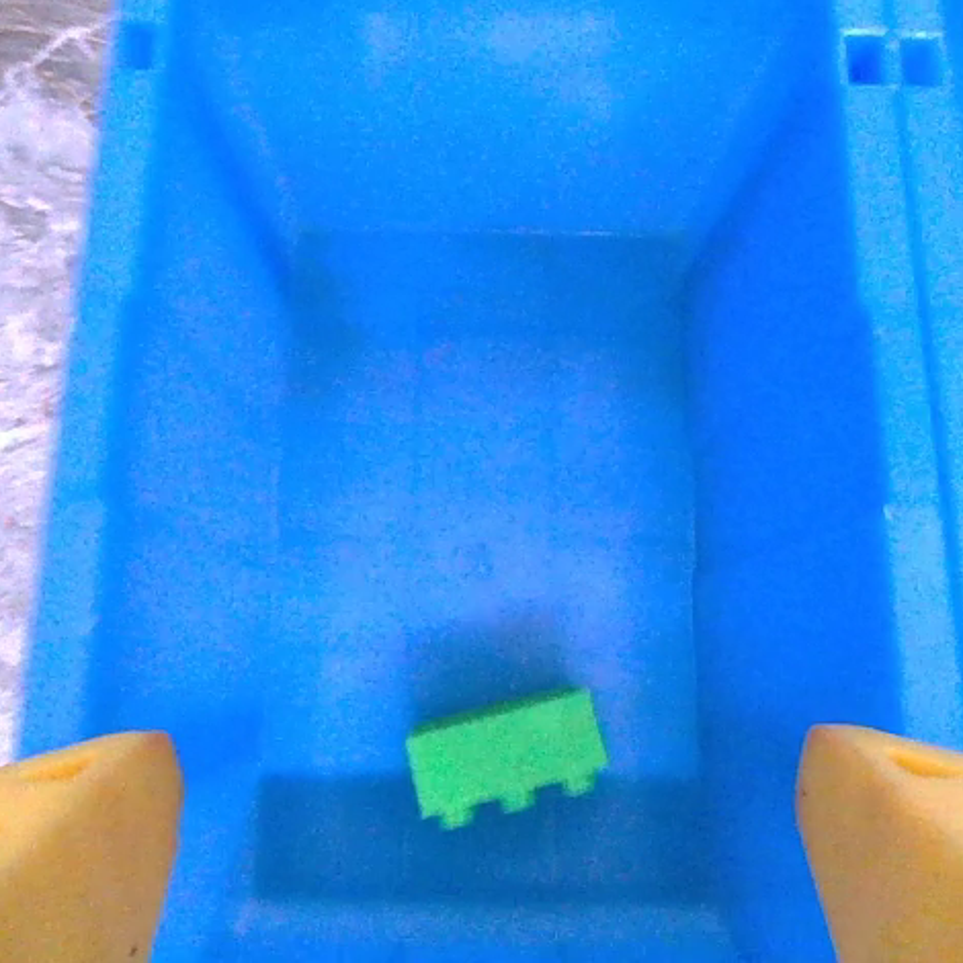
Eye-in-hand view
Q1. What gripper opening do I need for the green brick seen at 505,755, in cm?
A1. 2.6 cm

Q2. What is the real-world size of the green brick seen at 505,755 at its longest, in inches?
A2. 1.9 in

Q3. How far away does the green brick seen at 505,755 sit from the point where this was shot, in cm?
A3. 19.9 cm

